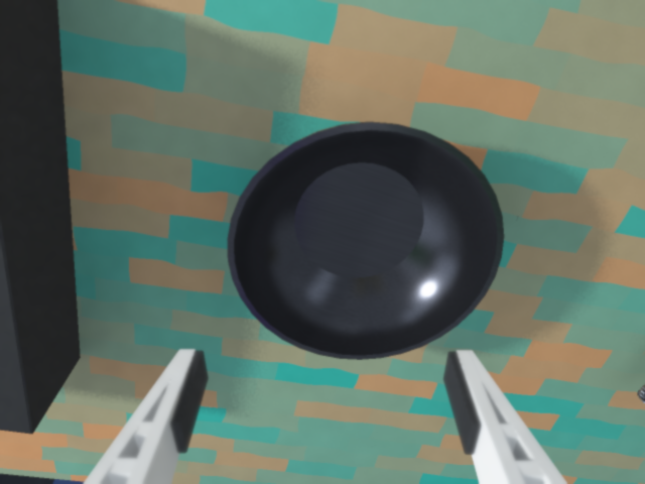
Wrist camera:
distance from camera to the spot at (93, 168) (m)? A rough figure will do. Approx. 0.23 metres.
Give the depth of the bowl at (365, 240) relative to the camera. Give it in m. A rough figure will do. Approx. 0.24 metres.
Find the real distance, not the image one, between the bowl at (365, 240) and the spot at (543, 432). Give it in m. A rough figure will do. Approx. 0.21 metres.
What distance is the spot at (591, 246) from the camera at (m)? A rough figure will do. Approx. 0.25 metres.
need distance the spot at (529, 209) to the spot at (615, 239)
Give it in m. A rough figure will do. Approx. 0.05 metres.
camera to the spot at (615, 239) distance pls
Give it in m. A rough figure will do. Approx. 0.25 metres.
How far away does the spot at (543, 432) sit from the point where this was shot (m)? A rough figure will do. Approx. 0.33 metres.
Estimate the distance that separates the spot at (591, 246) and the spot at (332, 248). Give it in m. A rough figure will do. Approx. 0.14 metres.
